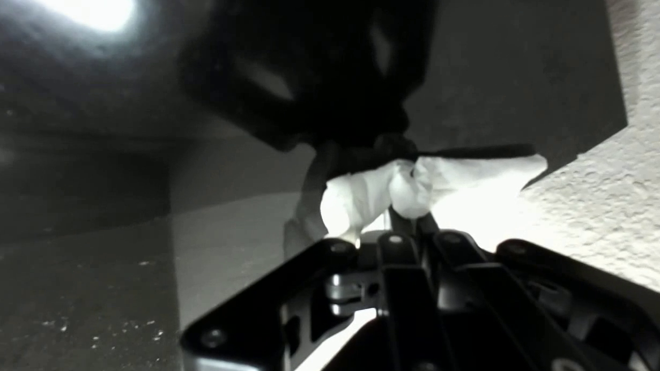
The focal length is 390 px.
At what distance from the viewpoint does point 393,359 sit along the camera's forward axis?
0.235 feet

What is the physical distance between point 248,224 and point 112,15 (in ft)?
0.31

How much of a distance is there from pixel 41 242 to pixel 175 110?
7.4cm

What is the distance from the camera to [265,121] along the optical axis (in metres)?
0.12

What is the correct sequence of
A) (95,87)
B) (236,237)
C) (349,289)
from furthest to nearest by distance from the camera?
(236,237), (349,289), (95,87)

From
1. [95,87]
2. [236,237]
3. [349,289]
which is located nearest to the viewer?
[95,87]

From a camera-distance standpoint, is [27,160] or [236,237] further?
[236,237]

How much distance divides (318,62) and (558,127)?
0.11 metres

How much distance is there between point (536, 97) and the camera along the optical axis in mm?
148

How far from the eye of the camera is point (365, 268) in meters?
0.12

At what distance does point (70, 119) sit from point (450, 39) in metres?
0.11

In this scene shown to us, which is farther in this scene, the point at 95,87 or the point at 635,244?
the point at 635,244

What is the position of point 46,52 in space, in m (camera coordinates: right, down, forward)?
(-0.065, -0.031, 0.091)

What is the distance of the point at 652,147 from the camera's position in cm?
20.1

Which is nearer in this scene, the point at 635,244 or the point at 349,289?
the point at 349,289

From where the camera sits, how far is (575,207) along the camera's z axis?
21.3cm

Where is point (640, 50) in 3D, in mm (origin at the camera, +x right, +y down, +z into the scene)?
(173, -75, 218)

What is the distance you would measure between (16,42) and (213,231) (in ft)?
0.30

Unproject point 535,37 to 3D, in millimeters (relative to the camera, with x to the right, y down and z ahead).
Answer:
(65, -47, 125)

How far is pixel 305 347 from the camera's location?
0.11 metres

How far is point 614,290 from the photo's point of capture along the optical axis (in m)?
0.10

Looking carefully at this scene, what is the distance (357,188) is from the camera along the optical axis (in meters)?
0.15

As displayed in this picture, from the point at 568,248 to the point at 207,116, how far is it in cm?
19.5
